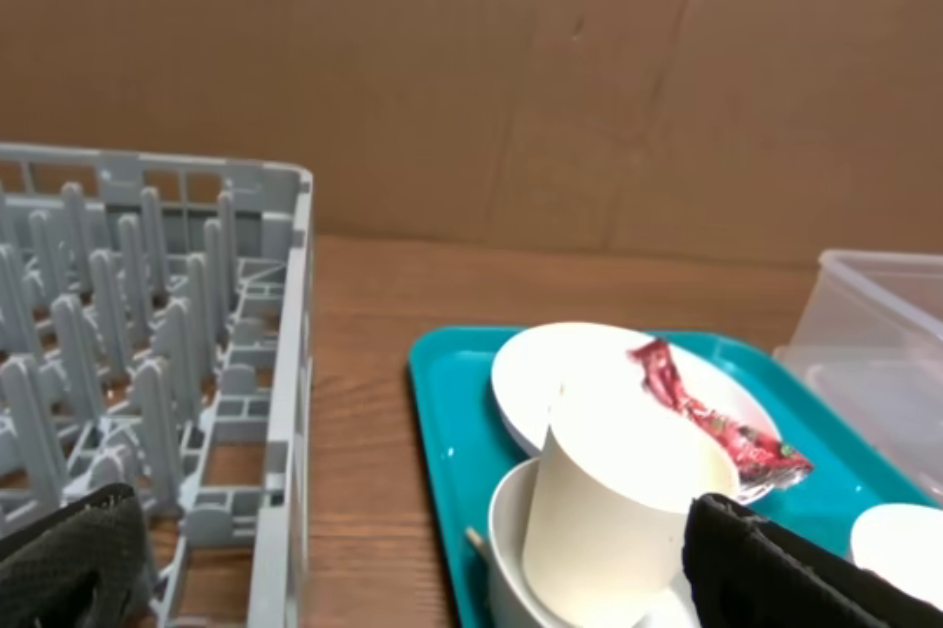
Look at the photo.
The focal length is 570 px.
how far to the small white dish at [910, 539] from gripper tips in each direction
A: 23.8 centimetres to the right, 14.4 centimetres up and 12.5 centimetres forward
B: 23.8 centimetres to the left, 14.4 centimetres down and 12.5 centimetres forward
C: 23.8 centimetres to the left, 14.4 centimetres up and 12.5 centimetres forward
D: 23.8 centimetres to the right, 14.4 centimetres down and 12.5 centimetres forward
D

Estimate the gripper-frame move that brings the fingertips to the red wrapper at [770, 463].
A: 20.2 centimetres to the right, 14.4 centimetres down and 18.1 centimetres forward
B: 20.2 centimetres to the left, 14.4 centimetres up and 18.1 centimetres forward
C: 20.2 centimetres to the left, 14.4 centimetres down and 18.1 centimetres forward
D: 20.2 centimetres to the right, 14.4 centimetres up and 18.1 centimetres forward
A

